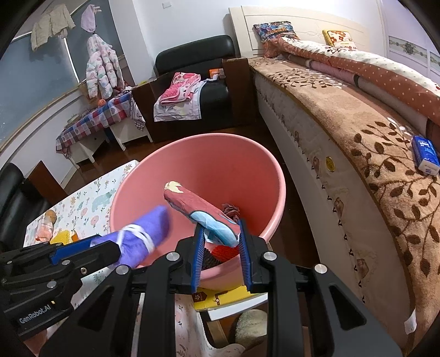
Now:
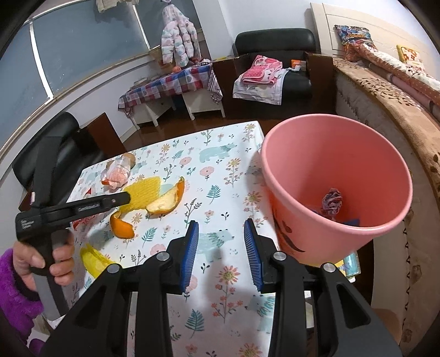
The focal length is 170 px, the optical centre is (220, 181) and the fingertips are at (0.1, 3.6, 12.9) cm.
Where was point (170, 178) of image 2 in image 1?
[75, 229]
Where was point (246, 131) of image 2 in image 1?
[124, 174]
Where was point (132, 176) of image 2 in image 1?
[55, 231]
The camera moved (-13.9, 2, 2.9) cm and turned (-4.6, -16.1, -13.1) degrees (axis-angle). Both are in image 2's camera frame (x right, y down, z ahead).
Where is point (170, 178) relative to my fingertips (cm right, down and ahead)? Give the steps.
Match in image 1: (75, 229)
Lens distortion: too large to triangulate
Depth ≈ 28.0 cm
Right of the camera ≈ -8.5 cm
Down from the camera ≈ -0.5 cm
Offset = (right, down, depth) − fingertips = (-8.5, -0.5, 28.0) − (0.1, 3.6, 12.9) = (-8.6, -4.1, 15.1) cm
Is that point where the fingertips would close? no
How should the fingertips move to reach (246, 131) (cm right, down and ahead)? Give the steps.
Match in image 1: (124, 174)
Lens distortion: too large to triangulate
Depth ≈ 30.4 cm
Right of the camera ≈ 4.7 cm
Down from the camera ≈ -9.2 cm
Offset = (right, down, depth) − fingertips = (4.7, -9.2, 30.4) − (0.1, 3.6, 12.9) = (4.6, -12.8, 17.5) cm
Is that point where the fingertips would close? no
